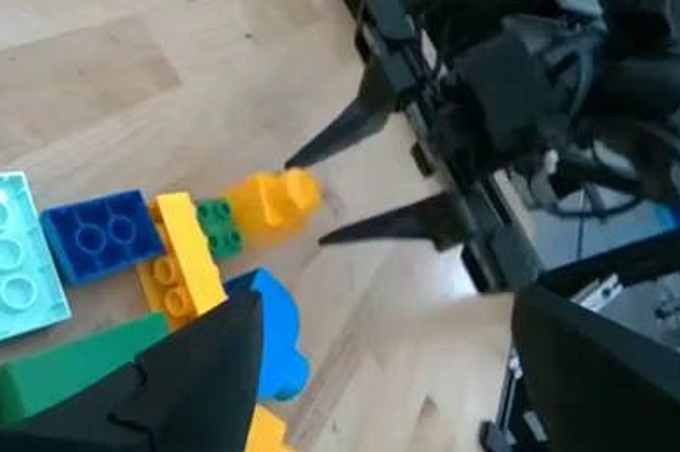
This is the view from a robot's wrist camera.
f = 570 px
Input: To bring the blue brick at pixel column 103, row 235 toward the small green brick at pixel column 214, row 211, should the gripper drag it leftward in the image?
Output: no
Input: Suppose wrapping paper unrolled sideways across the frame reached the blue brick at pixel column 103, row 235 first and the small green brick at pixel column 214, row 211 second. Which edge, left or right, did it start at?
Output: left
